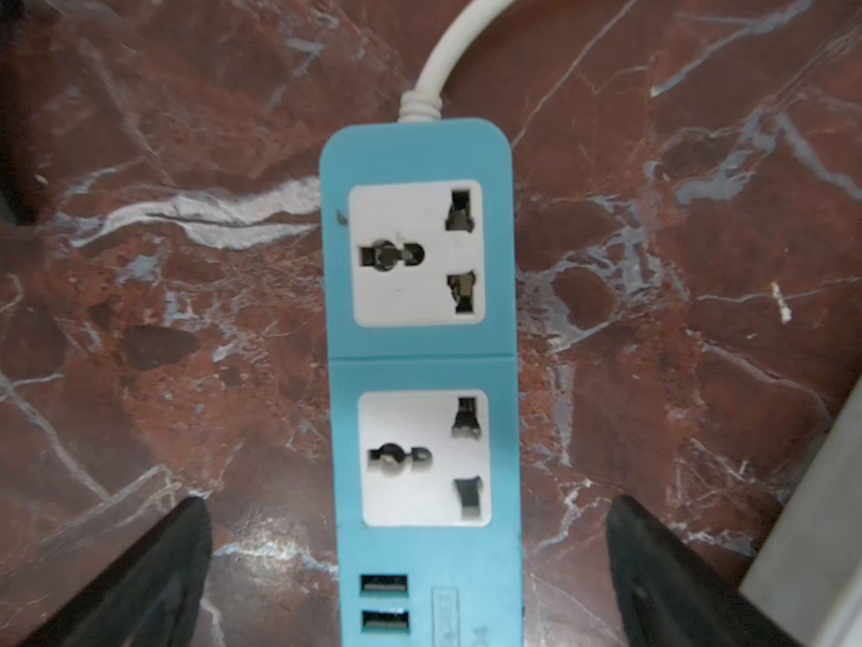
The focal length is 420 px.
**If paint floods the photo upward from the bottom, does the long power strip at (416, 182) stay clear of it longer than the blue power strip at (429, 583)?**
yes

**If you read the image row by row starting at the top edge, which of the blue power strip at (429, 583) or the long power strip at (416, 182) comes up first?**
the long power strip

